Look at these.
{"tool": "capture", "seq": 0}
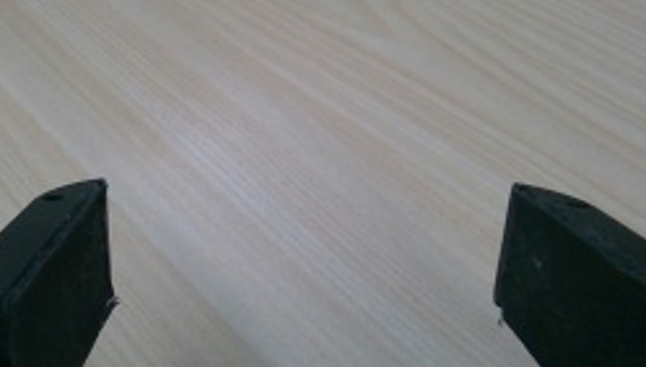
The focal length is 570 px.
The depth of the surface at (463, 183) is 195 mm.
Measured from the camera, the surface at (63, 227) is 76 mm away.
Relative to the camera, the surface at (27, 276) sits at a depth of 64 mm.
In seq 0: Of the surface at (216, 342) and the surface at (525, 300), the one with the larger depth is the surface at (216, 342).
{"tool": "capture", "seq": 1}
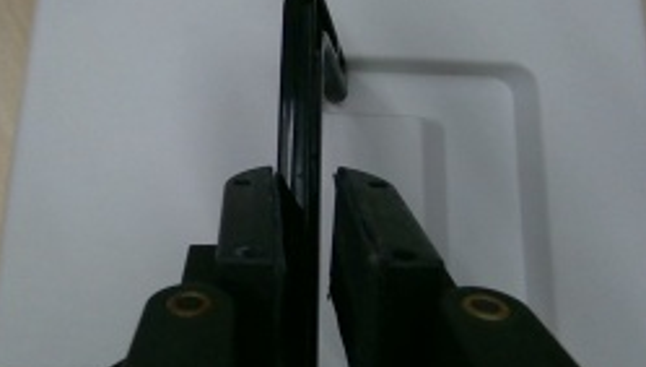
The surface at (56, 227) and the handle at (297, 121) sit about 80 mm from each other.
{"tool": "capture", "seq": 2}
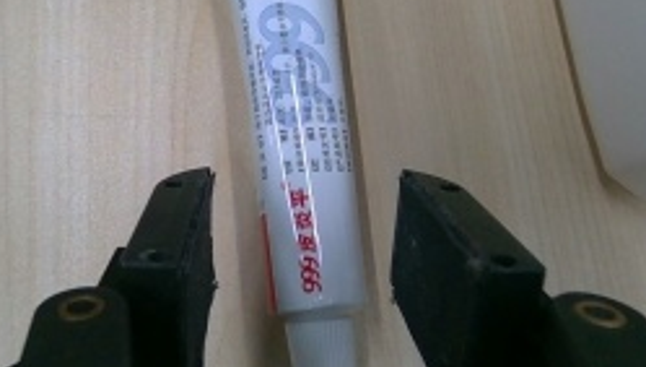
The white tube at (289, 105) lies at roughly 128 mm from the camera.
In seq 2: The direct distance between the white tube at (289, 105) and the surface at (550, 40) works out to 77 mm.
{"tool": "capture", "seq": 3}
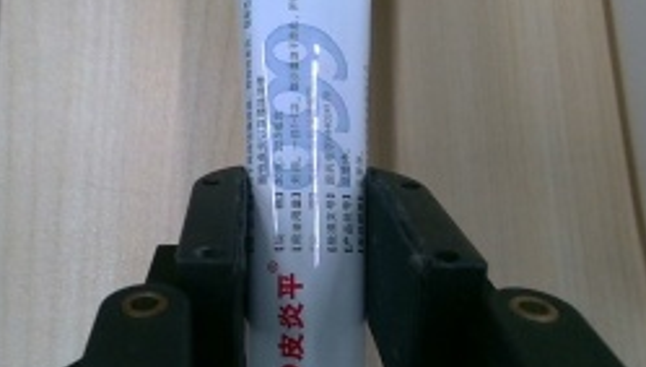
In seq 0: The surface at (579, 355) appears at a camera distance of 84 mm.
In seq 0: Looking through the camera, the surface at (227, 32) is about 227 mm away.
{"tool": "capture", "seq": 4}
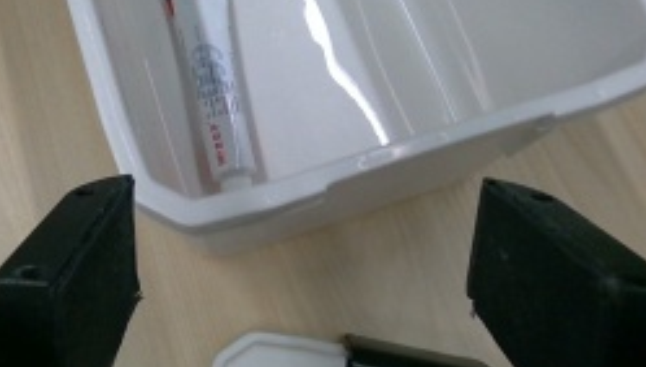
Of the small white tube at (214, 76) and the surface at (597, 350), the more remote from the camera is the small white tube at (214, 76).
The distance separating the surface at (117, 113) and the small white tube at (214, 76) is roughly 151 mm.
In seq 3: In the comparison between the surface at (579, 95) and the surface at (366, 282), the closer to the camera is the surface at (366, 282).
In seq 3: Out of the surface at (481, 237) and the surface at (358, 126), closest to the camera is the surface at (358, 126).
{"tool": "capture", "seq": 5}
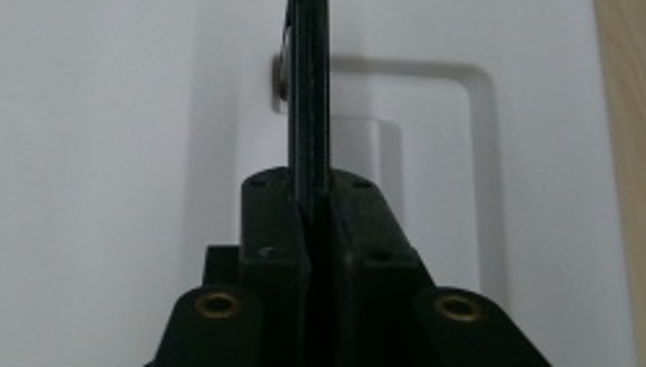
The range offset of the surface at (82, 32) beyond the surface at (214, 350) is 76 mm.
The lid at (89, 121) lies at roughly 130 mm from the camera.
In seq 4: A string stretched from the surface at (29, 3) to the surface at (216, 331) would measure 209 mm.
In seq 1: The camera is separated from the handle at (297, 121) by 94 mm.
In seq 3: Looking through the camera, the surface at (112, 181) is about 137 mm away.
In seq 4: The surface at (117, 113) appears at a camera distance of 153 mm.
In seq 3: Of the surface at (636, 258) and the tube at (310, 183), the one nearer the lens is the tube at (310, 183).
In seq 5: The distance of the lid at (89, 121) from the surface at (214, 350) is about 88 mm.
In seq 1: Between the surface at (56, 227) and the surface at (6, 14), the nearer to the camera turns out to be the surface at (56, 227).
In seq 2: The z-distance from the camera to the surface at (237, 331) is 136 mm.
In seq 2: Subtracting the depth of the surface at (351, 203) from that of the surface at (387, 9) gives 28 mm.
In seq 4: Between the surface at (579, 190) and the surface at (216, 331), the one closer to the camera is the surface at (216, 331).
